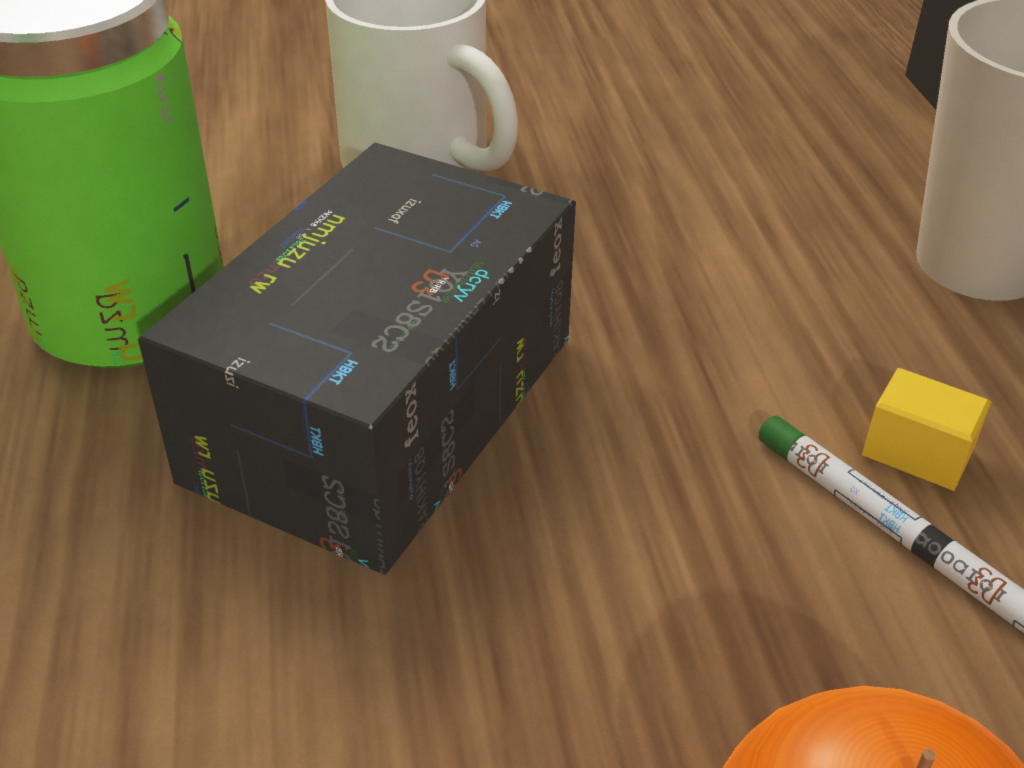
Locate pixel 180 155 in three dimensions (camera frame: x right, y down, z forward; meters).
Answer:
(-0.112, -0.077, 0.409)

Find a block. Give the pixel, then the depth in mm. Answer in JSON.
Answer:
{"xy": [925, 428], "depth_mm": 395}

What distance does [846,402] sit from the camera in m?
0.438

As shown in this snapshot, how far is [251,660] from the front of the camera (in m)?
0.351

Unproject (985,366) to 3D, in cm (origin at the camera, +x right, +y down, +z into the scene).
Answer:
(17.8, -0.7, 45.4)

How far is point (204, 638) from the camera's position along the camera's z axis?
357 mm

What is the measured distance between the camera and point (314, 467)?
358 millimetres

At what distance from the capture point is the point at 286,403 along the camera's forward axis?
0.345m

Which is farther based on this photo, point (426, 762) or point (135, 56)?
point (135, 56)

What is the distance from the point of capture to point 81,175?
388mm

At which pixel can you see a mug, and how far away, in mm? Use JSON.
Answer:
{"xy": [419, 81], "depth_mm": 503}

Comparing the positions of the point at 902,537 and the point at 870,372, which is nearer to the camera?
the point at 902,537

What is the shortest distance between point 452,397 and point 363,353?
3.5cm

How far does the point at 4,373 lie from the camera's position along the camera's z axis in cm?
44.5

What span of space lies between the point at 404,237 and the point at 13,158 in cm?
12.6

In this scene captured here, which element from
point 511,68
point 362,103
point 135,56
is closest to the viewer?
point 135,56

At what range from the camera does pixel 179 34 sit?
1.324 ft

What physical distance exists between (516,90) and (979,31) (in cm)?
23.0

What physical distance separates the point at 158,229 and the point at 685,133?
0.273m
